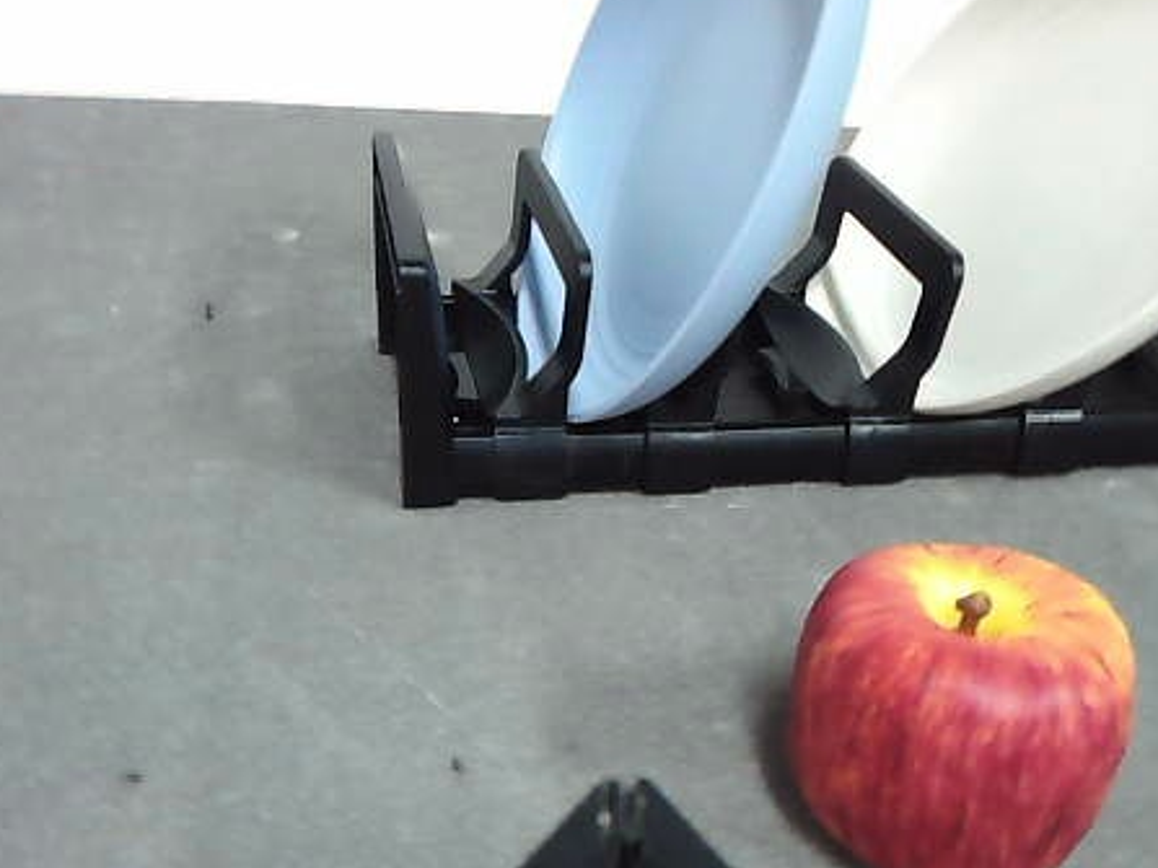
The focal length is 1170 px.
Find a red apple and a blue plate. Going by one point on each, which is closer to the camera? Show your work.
Red apple: pixel (962, 672), depth: about 23.4 cm
Blue plate: pixel (692, 133), depth: about 41.1 cm
Compare the depths: 23.4 < 41.1
Answer: red apple
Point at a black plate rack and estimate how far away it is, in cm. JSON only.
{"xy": [778, 410], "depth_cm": 43.5}
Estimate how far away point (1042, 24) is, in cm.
45.4
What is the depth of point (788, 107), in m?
0.306
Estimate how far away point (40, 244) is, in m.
0.494
